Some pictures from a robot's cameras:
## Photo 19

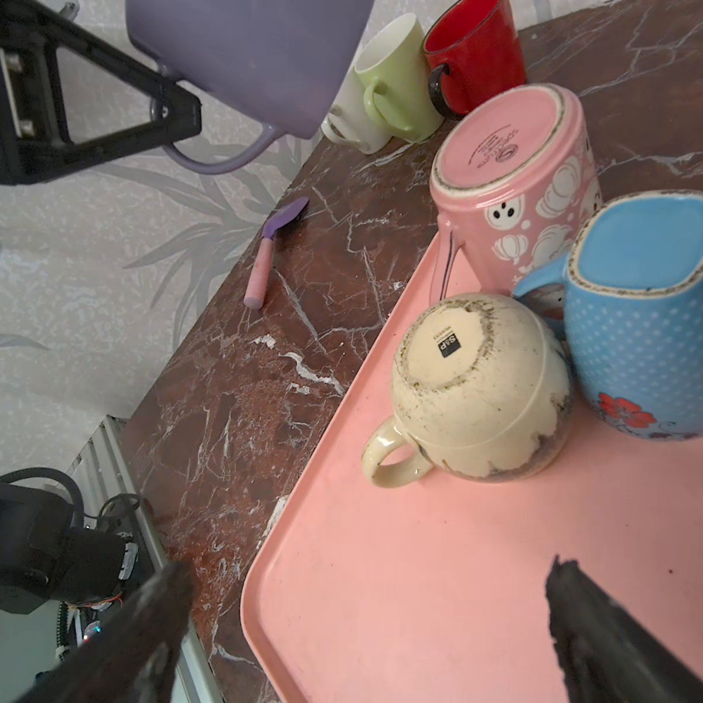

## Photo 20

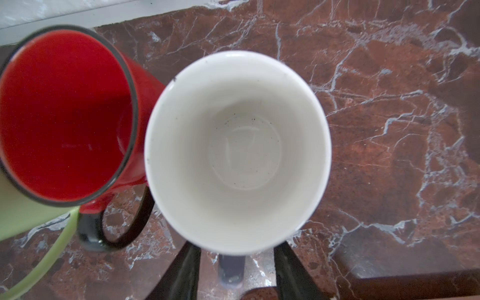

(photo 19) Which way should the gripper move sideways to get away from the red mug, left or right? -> left
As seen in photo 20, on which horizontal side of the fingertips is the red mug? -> left
